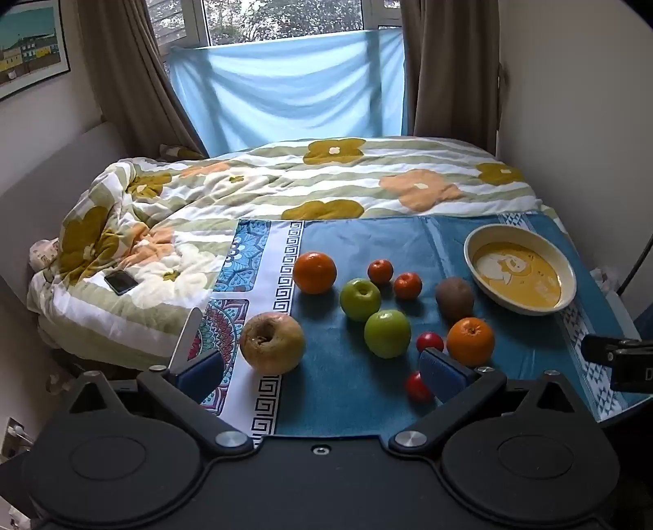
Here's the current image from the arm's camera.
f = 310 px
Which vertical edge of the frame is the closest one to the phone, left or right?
left

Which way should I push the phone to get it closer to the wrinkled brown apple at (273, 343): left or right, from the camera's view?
right

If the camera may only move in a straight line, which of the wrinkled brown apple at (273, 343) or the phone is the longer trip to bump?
the phone

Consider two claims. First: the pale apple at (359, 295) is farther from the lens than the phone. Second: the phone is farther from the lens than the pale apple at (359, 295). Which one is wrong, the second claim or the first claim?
the first claim

